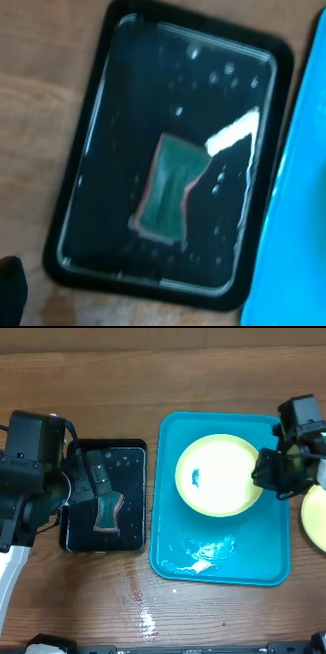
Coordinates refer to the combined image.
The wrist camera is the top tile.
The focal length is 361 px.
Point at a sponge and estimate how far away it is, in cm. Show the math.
Location: (167, 184)
Opposite edges: (153, 237), (188, 142)
Size in pixels = √((188 - 153)² + (237 - 142)²) = 101 px
Real size ≈ 10.0 cm
Distance = focal length · real size / size in pixels = 361 · 10.0 / 101 = 35.7 cm
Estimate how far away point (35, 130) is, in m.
0.343
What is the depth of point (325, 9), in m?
0.395
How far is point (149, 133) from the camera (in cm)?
35.8
